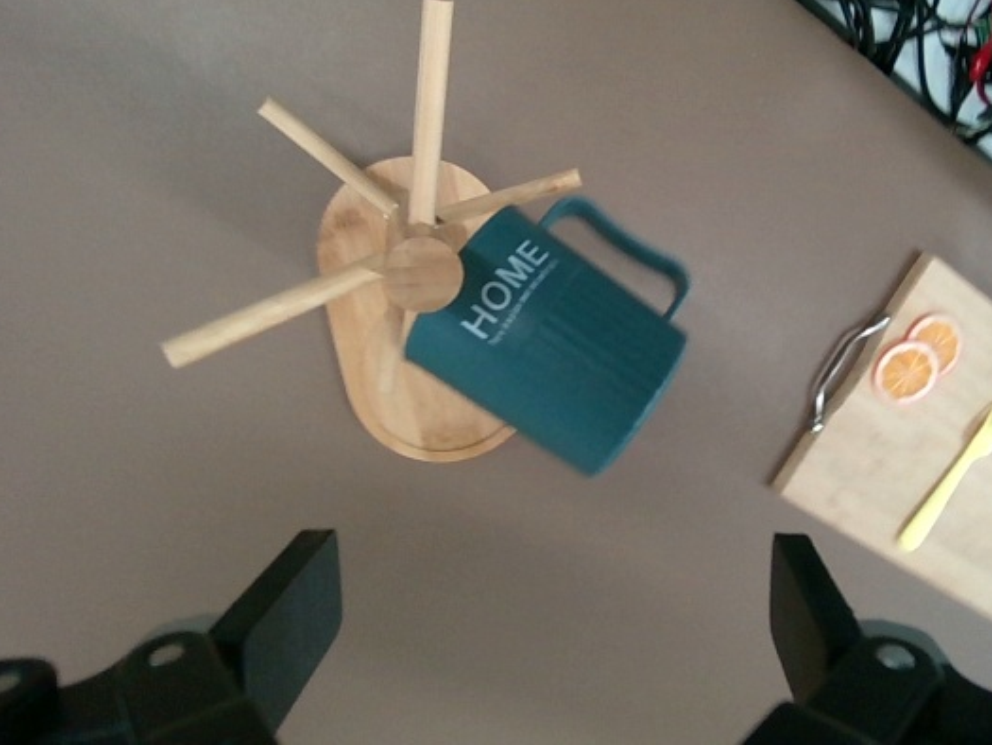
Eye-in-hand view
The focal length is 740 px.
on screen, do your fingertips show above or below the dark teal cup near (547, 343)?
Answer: below
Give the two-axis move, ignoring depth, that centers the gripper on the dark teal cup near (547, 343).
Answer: left by 1.1 cm, up by 3.4 cm
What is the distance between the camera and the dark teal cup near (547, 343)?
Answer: 28.5 cm
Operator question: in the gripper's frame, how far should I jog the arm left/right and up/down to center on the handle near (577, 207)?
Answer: left by 0.8 cm, up by 9.6 cm
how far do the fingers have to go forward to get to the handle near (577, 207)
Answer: 38.1 cm
